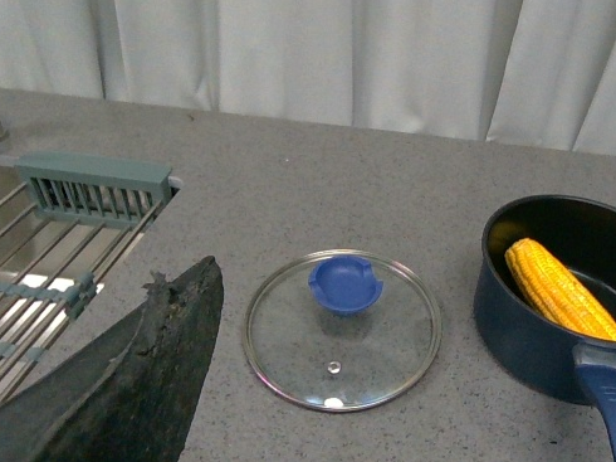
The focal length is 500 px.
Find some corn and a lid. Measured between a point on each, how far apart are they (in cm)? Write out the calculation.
Corn: at (548, 283), depth ≈ 41.4 cm
Lid: at (341, 332), depth ≈ 42.9 cm
Gap in the image plane ≈ 17.8 cm
Depth gap = 42.9 − 41.4 = 1.5 cm
Total distance = √(gap in the image plane² + depth gap²) = √(17.8² + 1.5²) = 17.9 cm
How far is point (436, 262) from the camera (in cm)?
51.3
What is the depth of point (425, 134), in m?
0.738
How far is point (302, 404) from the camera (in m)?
0.369
